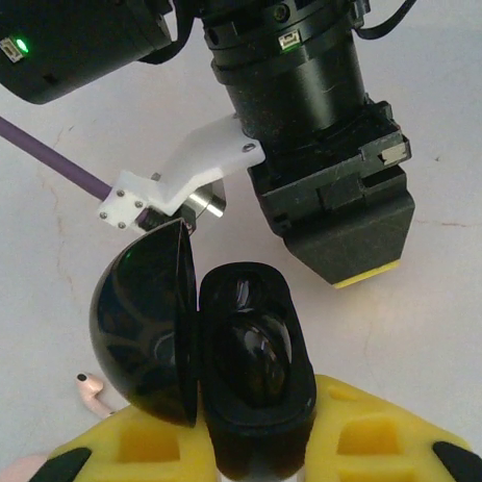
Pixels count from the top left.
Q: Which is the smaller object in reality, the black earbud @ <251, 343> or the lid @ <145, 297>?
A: The black earbud.
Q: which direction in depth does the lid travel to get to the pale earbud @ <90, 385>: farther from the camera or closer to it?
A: Farther.
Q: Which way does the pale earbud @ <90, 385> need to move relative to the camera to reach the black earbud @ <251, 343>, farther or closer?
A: Closer.
